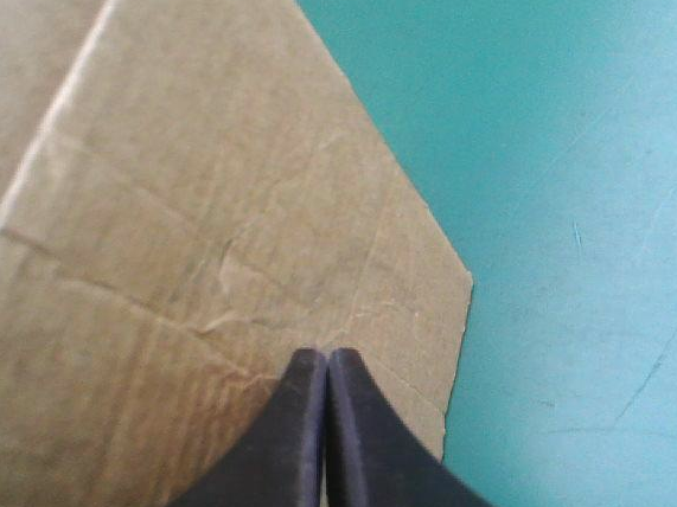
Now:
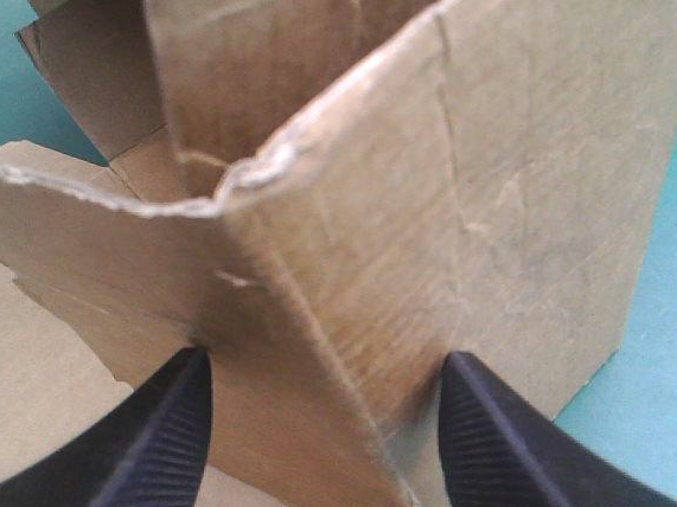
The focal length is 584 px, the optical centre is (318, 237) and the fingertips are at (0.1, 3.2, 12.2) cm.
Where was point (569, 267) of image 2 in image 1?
[358, 271]
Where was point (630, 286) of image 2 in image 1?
[438, 239]
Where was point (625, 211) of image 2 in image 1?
[375, 200]
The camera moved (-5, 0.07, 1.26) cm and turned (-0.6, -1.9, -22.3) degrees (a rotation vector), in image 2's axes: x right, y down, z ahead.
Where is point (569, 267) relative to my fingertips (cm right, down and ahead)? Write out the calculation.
In image 1: (358, 271)
Lens distortion: small
Corrected for the turn = (358, 271) rotated by (0.6, 1.9, 22.3) degrees = (362, 281)
Disparity in x = 362 - 569 = -207 px
Pixels from centre = 362 - 318 = 44 px
Depth = (focal length * move right - pixels from centre * move ahead) / disparity = (584 * (-5) - 44 * 1.26) / (-207) = (-2920 - 55.44) / (-207) = -2975.44 / (-207) = 14.4 cm
Right of the camera = (x - centre x) * depth / focal length = (569 - 318) * 14.4 / 584 = 6.2 cm
Down from the camera = (y - centre y) * depth / focal length = (267 - 237) * 14.4 / 584 = 0.7 cm
Offset = (right, down, depth) - fingertips = (6.2, 0.7, 14.4) - (0.1, 3.2, 12.2) = (6.1, -2.5, 2.2) cm
Would closing now pinch that exact spot? no
